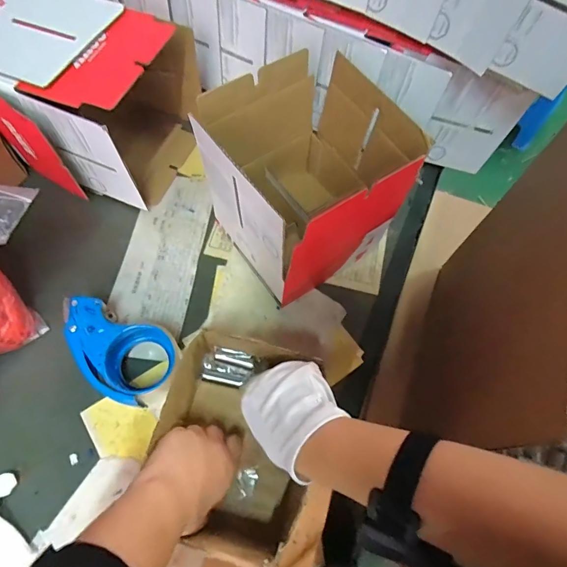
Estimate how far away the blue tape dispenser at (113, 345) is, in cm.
47.4
